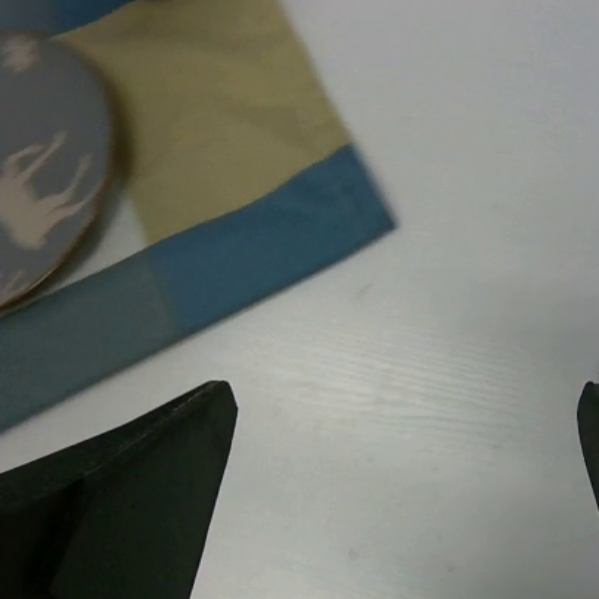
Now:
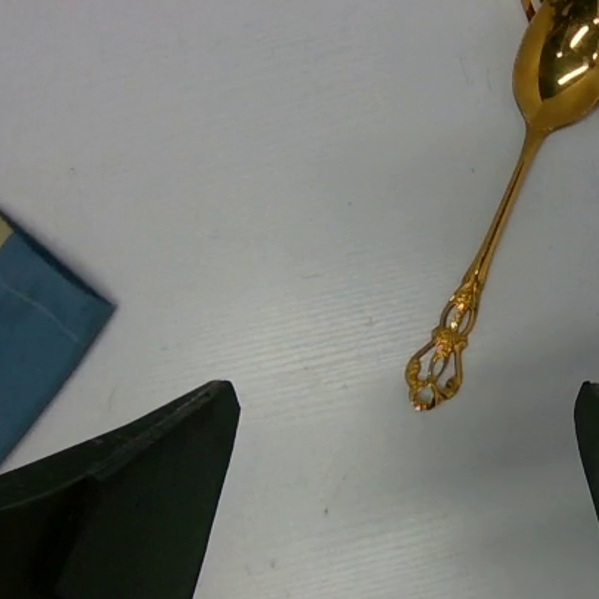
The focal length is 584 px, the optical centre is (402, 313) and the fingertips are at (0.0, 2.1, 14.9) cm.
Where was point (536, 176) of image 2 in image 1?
out of view
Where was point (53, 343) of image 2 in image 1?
[340, 231]
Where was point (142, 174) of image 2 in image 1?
[462, 146]
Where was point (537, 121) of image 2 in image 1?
out of view
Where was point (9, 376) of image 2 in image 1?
[296, 240]
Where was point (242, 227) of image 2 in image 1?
[521, 211]
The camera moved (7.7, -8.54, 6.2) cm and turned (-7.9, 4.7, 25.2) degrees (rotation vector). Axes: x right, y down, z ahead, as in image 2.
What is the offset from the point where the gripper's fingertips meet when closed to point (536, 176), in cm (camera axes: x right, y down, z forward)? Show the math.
In image 1: out of view, so can't triangulate
Depth ≈ 26.5 cm
Right of the camera = (x - centre x) × depth / focal length = (536 - 402) × 26.5 / 584 = 6.1 cm
Down from the camera = (y - centre y) × depth / focal length = (176 - 313) × 26.5 / 584 = -6.2 cm
Offset = (right, down, depth) - fingertips = (6.1, -6.2, 26.5) - (0.0, 2.1, 14.9) = (6.1, -8.3, 11.6) cm
Between the fingers? no
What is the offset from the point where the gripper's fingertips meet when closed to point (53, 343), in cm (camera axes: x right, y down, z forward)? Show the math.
In image 1: (340, 231)
Lens distortion: small
Without the rotation = (340, 231) rotated by (7.9, -4.7, -25.2) degrees = (242, 194)
Shift in x = 242 - 53 = 189 px
Pixels from centre = 242 - 402 = -160 px
Depth = (focal length × move right - pixels from centre × move ahead) / shift = (584 × 7.7 - (-160) × 6.2) / 189 = (4496.8 - (-992)) / 189 = 5488.8 / 189 = 29.0 cm
Right of the camera ≈ -17.5 cm
Down from the camera ≈ 1.5 cm
Offset = (right, down, depth) - fingertips = (-17.5, 1.5, 29.0) - (0.0, 2.1, 14.9) = (-17.5, -0.6, 14.1) cm
Between the fingers? no
